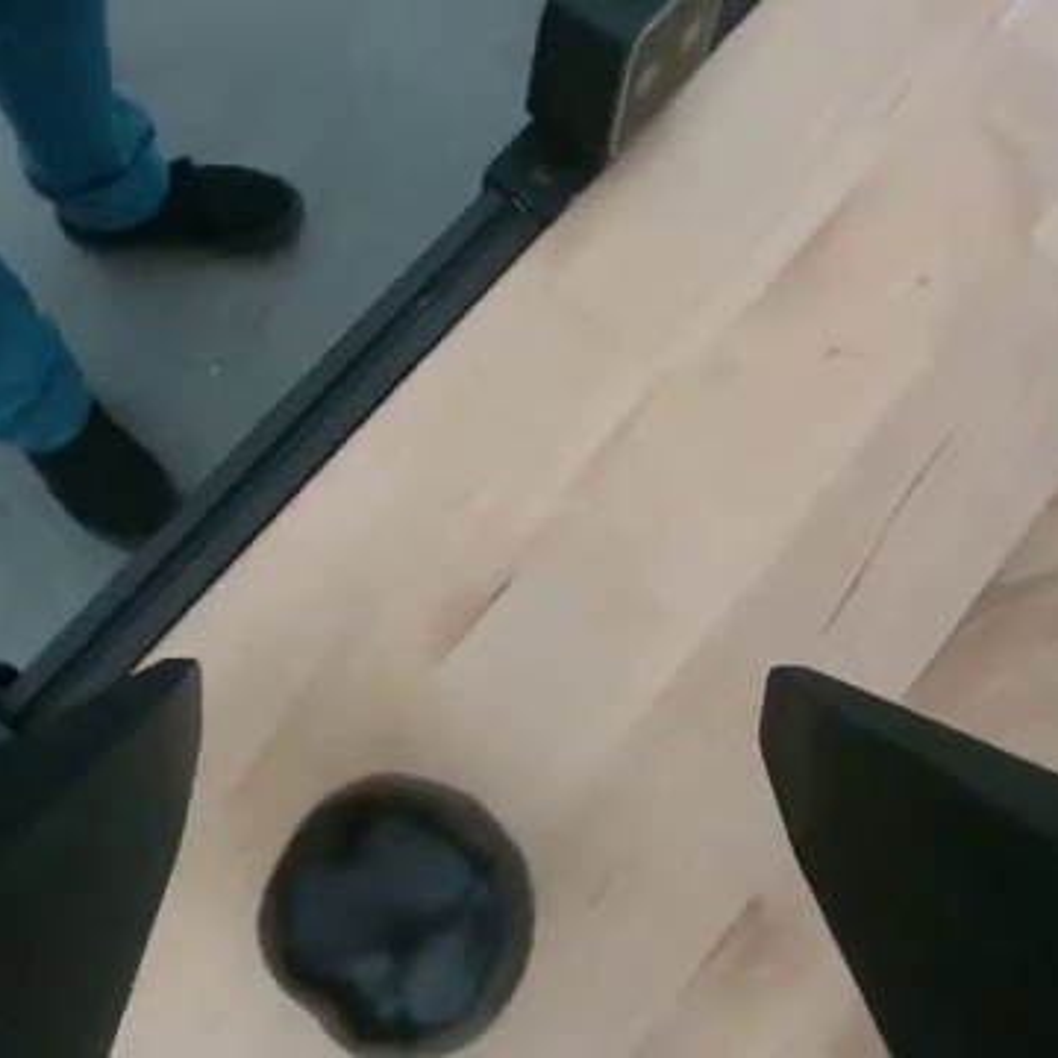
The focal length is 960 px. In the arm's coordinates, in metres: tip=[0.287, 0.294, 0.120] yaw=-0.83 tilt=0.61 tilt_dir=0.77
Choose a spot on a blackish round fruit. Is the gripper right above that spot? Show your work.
Blackish round fruit: at (395, 909)
Spot straight below the gripper: (464, 739)
Offset right in the picture: about -0.015 m
Offset up in the picture: about -0.034 m
Picture right, in the arm's axes = (cos(yaw), sin(yaw)) = (cos(-0.83), sin(-0.83)) = (0.675, -0.738)
Picture up, in the arm's axes = (-sin(yaw), cos(yaw)) = (0.738, 0.675)
Move = offset right * picture right + offset up * picture up = -0.015 * (0.675, -0.738) + (-0.034) * (0.738, 0.675) = (-0.035, -0.012) m
Target = tip + move = (0.287, 0.294) + (-0.035, -0.012) = (0.252, 0.282) m
Distance to move = sqrt((-0.035)^2 + (-0.012)^2) = 0.037 m
Lined up (within 0.02 m)? 0.037 >= 0.02, so no
